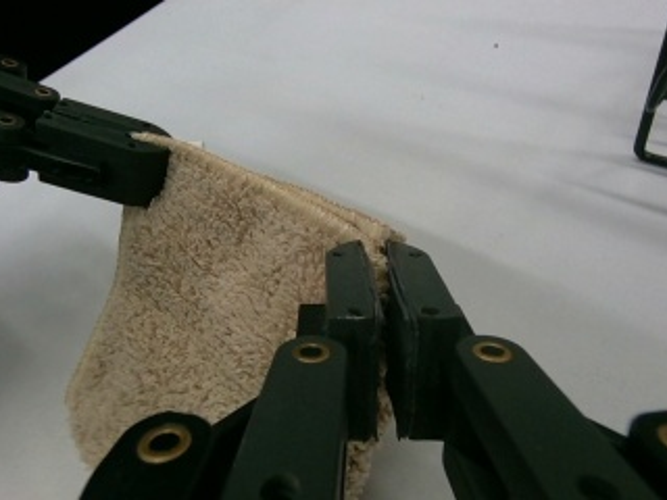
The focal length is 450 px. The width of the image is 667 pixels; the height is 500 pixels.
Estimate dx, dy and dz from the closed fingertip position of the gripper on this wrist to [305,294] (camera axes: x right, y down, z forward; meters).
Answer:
(-0.016, 0.006, 0.015)

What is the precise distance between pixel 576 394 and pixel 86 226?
0.27 meters

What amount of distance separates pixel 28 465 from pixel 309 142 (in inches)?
8.19

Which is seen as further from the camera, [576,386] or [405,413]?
[576,386]

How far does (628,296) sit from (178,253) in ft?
0.53

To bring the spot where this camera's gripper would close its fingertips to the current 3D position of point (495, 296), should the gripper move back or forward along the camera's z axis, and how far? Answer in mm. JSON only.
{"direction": "forward", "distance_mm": 65}

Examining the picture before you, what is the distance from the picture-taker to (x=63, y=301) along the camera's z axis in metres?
0.24

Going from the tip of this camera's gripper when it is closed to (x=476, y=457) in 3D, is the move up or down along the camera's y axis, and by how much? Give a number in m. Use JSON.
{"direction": "down", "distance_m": 0.024}

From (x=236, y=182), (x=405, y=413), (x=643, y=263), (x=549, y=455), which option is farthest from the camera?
(x=643, y=263)

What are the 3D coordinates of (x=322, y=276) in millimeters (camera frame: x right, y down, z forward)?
(-3, 7, 123)

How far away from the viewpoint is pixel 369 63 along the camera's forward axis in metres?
0.31

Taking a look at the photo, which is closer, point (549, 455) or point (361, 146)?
point (549, 455)

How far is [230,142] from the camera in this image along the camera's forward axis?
11.54 inches

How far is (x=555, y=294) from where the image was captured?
6.74 inches

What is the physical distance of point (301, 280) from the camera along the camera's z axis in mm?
126

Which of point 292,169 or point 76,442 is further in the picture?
point 292,169

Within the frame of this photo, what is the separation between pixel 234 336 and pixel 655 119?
214 mm

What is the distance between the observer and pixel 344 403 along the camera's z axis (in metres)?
0.06

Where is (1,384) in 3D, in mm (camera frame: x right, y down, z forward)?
(-160, 65, 217)

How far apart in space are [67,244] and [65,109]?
143 millimetres

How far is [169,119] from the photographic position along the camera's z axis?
1.093 ft

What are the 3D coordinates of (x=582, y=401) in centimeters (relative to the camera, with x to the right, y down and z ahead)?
(8.1, 4.9, 14.7)

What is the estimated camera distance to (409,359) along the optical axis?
78 millimetres

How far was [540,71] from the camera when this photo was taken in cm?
25.5

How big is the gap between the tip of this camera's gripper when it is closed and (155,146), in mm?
89

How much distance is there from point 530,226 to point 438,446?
0.10m

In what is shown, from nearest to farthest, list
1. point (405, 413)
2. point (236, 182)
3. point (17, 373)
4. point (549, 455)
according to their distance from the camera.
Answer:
point (549, 455) → point (405, 413) → point (236, 182) → point (17, 373)
